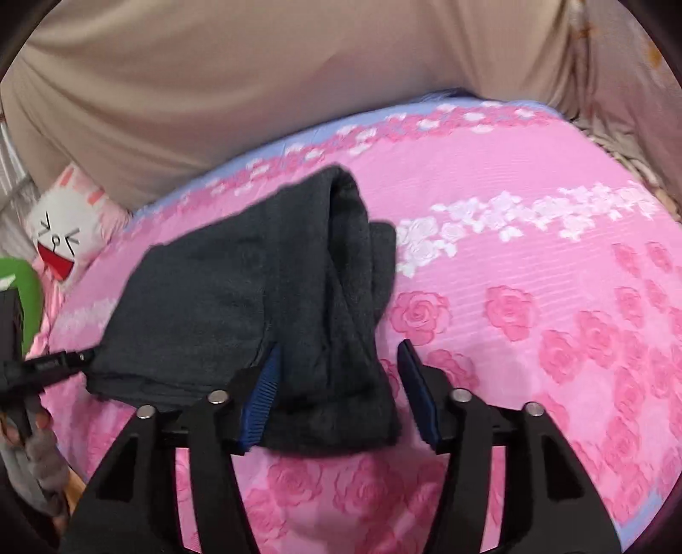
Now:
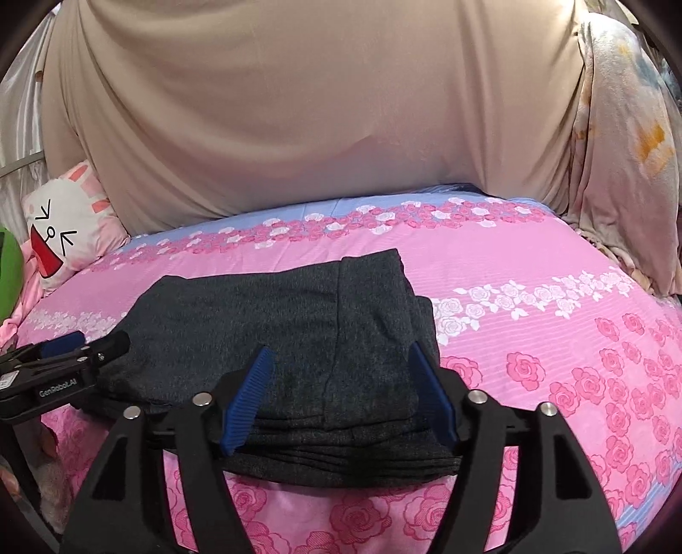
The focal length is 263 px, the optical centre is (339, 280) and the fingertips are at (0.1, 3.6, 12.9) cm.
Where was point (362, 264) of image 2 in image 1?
[292, 194]
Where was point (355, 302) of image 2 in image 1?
[279, 243]
